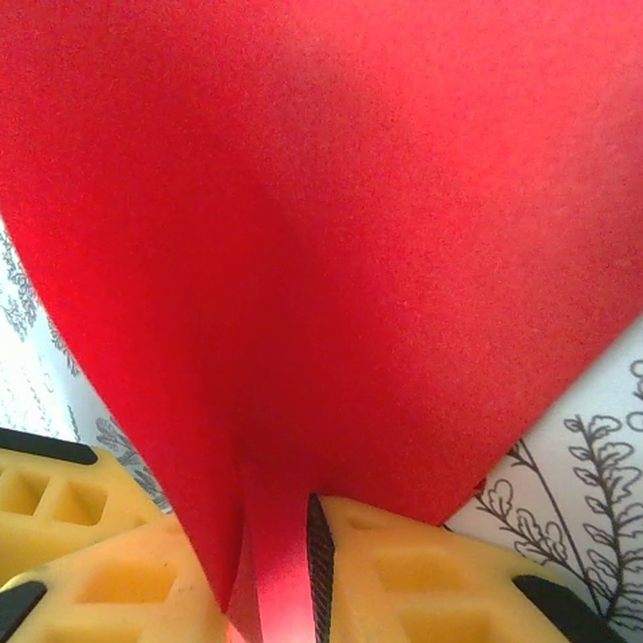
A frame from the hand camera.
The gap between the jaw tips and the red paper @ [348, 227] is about 5.4 centimeters.
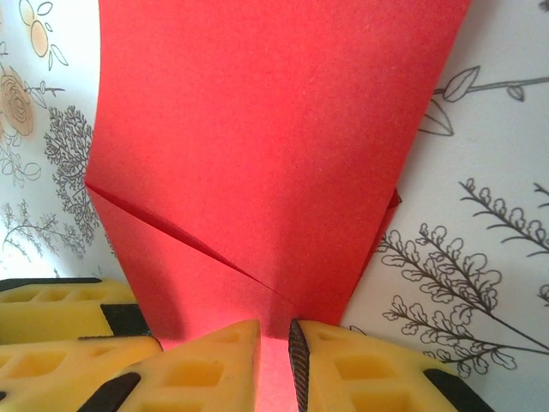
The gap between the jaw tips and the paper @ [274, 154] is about 5.0 centimeters.
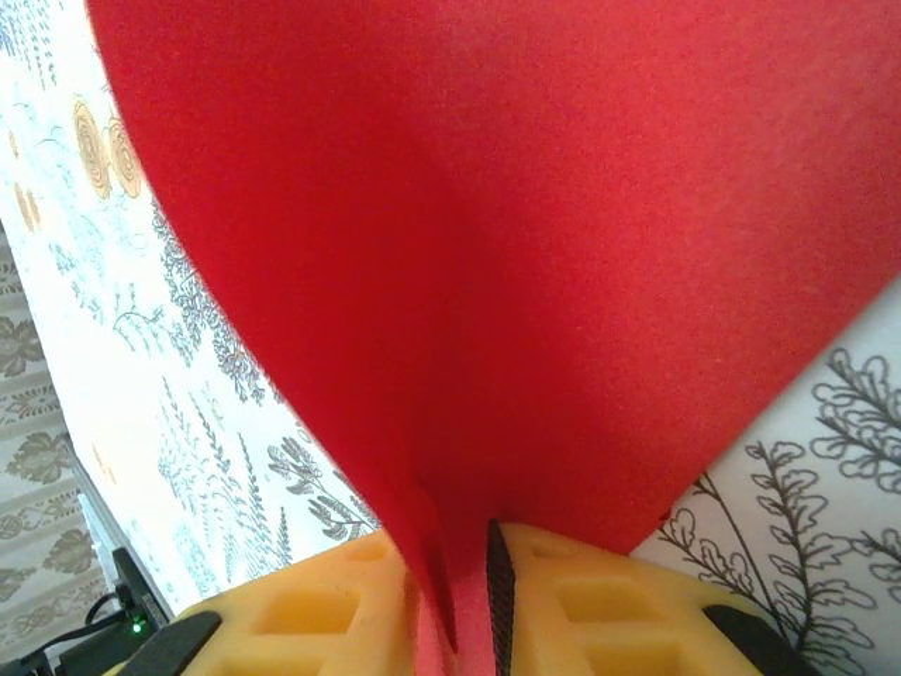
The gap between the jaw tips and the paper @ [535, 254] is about 5.2 centimeters.
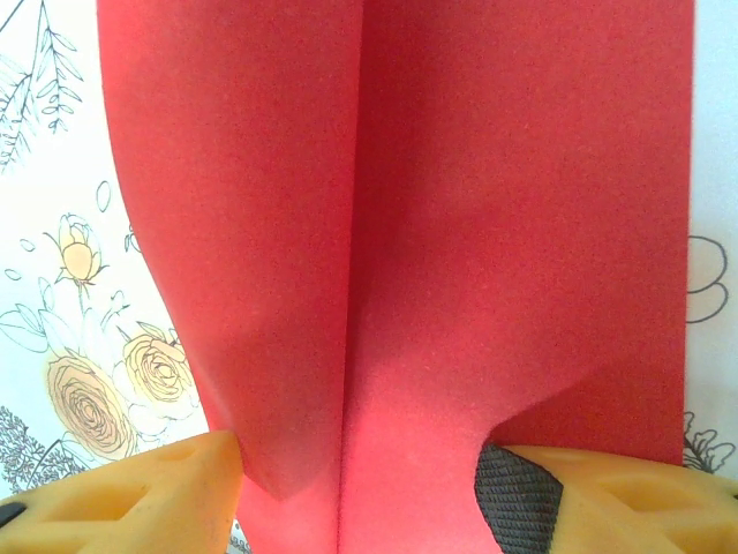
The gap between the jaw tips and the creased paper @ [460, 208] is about 5.5 centimeters.
